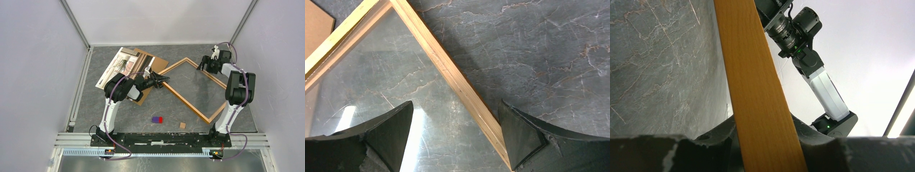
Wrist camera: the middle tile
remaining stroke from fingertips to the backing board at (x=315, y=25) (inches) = 6.5
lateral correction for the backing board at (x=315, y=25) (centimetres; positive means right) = -23.8
